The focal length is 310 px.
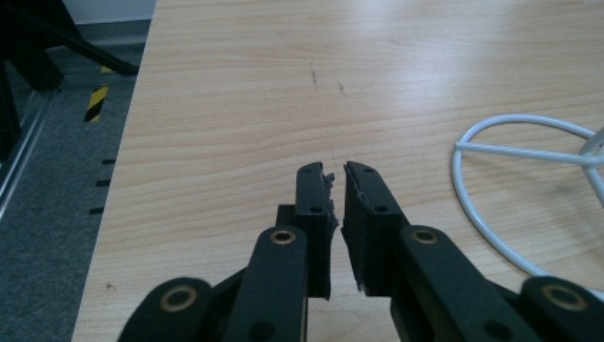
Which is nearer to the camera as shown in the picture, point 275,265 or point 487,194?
point 275,265

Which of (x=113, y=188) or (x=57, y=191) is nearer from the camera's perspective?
(x=113, y=188)

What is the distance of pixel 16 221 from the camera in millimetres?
821

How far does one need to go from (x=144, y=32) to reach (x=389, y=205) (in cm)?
142.9

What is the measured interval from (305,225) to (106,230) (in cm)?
14.9

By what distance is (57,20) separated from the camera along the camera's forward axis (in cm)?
101.0

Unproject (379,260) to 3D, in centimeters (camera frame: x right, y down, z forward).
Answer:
(2.1, 2.3, 8.0)

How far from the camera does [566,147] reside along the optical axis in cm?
21.9

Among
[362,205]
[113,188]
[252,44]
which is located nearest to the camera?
[362,205]

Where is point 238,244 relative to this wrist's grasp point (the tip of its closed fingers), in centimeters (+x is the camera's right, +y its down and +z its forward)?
(-4.5, 3.4, 5.9)

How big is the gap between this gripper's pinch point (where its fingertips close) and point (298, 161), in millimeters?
96

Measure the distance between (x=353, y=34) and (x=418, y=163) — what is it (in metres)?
0.16

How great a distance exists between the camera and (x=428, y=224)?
18.0 cm

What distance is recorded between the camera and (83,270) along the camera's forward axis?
0.75 meters

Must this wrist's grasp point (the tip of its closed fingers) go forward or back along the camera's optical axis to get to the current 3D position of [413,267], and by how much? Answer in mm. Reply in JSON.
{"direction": "back", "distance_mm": 48}

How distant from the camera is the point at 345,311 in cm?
15.1

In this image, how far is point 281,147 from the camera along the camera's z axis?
0.21m

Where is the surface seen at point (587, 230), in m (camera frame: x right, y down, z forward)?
(0.168, 0.035, 0.179)

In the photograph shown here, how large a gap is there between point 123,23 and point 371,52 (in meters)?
1.27

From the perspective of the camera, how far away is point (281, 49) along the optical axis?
286 mm

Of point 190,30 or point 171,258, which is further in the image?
point 190,30

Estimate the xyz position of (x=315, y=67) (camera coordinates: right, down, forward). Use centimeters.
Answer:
(1.3, -9.0, 27.0)

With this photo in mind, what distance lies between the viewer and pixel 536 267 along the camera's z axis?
0.530 feet

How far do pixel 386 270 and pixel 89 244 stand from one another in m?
0.92

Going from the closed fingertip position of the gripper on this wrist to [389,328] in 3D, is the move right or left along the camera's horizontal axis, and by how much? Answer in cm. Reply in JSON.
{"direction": "right", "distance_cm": 3.2}

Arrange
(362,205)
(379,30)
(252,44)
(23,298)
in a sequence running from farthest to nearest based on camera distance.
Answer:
(23,298) → (379,30) → (252,44) → (362,205)

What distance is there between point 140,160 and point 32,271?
80.8cm
